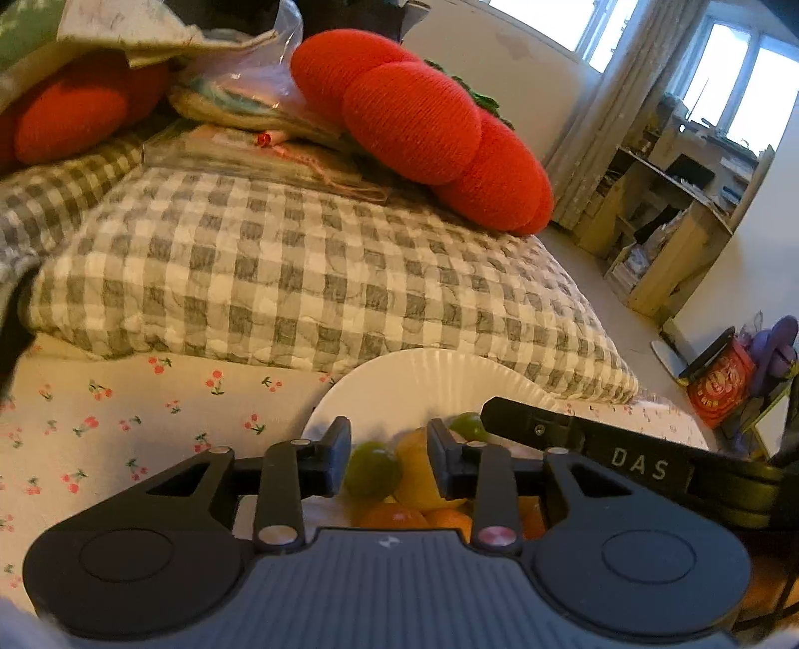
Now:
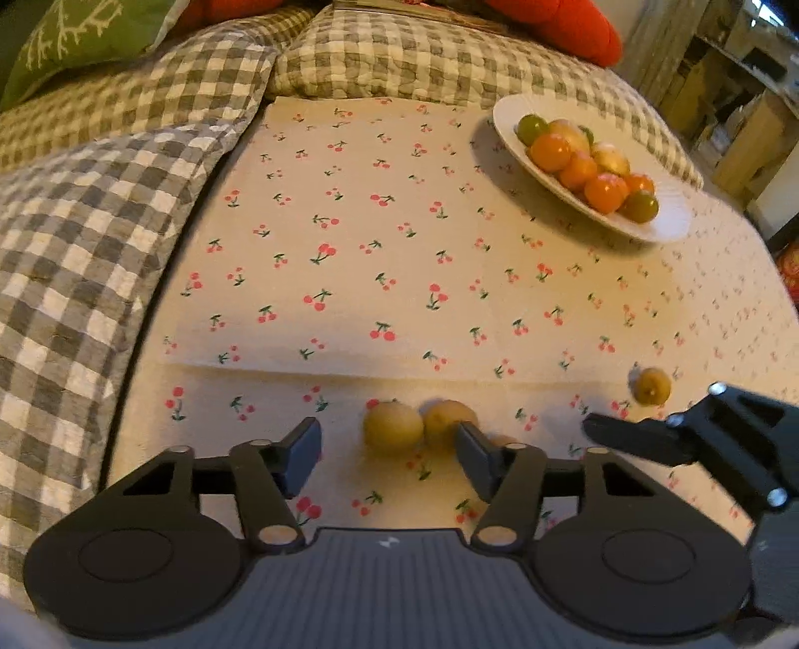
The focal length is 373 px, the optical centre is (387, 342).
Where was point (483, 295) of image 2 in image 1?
out of view
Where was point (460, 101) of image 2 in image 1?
[279, 357]
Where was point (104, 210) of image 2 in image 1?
out of view
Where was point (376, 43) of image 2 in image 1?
[150, 259]
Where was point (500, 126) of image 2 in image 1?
hidden
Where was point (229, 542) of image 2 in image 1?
on the gripper
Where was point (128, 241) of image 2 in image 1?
out of view
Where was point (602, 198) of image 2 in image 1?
hidden
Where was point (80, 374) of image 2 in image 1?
out of view
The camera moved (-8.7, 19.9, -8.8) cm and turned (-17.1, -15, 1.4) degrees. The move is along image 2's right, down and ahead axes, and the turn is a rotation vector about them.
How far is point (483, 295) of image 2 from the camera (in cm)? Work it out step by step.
Same point in image 1: out of view, so can't triangulate
Estimated depth ~ 23.2 cm
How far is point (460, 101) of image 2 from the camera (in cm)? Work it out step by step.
Same point in image 1: (279, 357)
Lens distortion: too large to triangulate
Estimated depth ~ 33.9 cm
